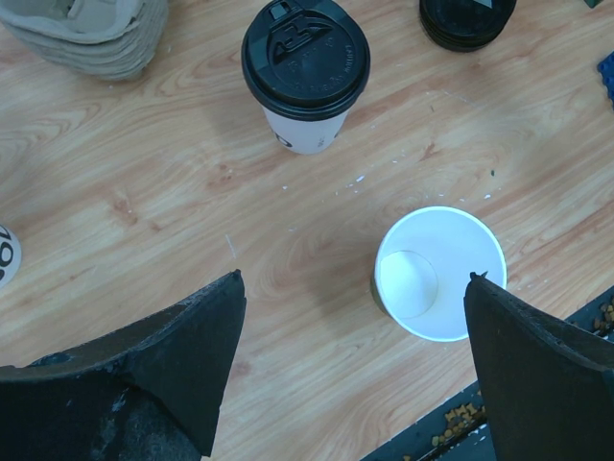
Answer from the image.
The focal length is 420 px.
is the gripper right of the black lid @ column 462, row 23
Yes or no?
No.

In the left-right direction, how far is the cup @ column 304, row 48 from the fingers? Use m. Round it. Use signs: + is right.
-0.04

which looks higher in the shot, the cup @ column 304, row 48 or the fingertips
The cup @ column 304, row 48.

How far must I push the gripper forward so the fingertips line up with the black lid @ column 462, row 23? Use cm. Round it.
33

